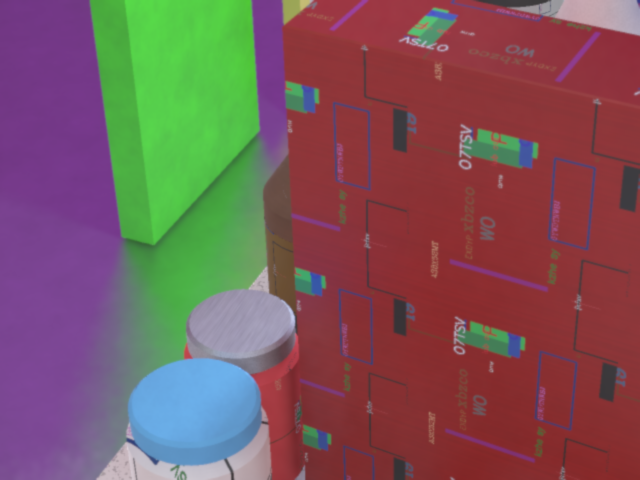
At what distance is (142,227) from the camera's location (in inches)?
83.39

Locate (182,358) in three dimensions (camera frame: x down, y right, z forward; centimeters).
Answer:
(15.7, -18.2, 192.2)

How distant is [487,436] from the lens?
692 mm

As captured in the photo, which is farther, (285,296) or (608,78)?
(285,296)

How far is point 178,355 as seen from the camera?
1.927 metres

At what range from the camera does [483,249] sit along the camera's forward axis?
2.073ft

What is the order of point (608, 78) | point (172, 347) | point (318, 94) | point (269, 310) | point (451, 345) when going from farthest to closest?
point (172, 347) → point (269, 310) → point (451, 345) → point (318, 94) → point (608, 78)

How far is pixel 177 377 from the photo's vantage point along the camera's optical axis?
697mm

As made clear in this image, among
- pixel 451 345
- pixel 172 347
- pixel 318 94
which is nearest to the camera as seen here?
pixel 318 94

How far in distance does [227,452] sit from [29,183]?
1.676 meters

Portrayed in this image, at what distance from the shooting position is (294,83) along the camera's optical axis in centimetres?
63.5

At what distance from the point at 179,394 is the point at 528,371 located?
0.539 ft

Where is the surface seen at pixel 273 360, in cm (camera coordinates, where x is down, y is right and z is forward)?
(6.1, -2.4, 73.5)

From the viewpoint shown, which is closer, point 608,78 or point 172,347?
point 608,78

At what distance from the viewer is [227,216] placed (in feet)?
7.183

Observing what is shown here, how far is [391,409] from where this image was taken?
28.16 inches

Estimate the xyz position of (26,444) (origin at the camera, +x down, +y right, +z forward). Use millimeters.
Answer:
(253, -364, 1797)

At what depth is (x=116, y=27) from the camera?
193.0 cm

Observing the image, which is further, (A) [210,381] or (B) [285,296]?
(B) [285,296]

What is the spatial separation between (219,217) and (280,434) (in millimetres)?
1439

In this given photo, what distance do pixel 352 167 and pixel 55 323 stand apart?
1.407 metres

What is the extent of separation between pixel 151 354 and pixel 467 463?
1.258m

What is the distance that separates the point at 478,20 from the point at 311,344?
0.626 ft
